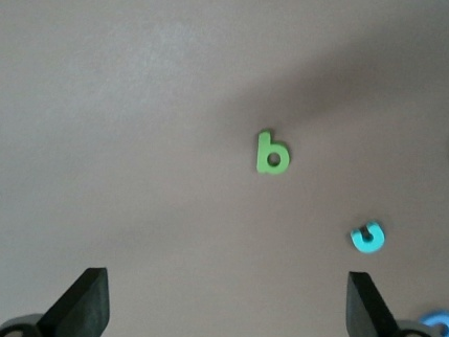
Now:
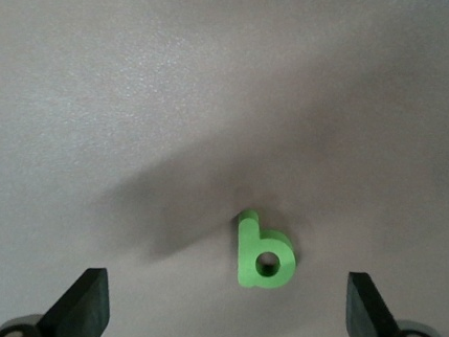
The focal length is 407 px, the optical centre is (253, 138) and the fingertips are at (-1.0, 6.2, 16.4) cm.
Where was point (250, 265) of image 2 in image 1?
[264, 159]
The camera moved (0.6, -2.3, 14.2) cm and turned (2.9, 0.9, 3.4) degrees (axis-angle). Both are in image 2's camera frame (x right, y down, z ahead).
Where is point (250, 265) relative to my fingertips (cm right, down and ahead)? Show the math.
Match in image 1: (264, 159)
Lens distortion: small
Without the rotation = (264, 159) rotated by (-2.9, -0.9, -3.4) degrees = (259, 179)
Parallax in y = 179 - 265 = -86 px
Pixels from centre = 179 - 138 = 41 px
Depth = (focal length * move down - pixels from centre * move ahead) / parallax = (407 * (-2.3) - 41 * 14.2) / (-86) = (-936.1 - 582.2) / (-86) = -1518.3 / (-86) = 17.7 cm
Right of the camera = (x - centre x) * depth / focal length = (250 - 253) * 17.7 / 407 = -0.1 cm
Down from the camera = (y - centre y) * depth / focal length = (265 - 138) * 17.7 / 407 = 5.5 cm
Offset = (right, down, depth) - fingertips = (-0.1, 5.5, 17.7) - (-1.0, 6.2, 16.4) = (0.9, -0.7, 1.3) cm
Would the fingertips close on that exact spot? maybe
